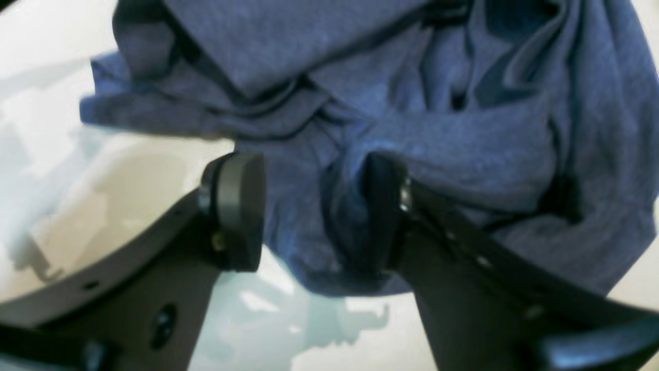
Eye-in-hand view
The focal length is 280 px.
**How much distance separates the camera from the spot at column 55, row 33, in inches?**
6.9 in

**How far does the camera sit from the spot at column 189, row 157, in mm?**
177 mm

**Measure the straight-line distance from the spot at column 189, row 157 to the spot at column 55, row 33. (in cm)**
11.6 cm

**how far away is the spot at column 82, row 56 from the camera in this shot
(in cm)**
17.5 cm

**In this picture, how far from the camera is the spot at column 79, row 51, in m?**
0.175 m

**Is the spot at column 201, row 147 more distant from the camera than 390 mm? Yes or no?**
no

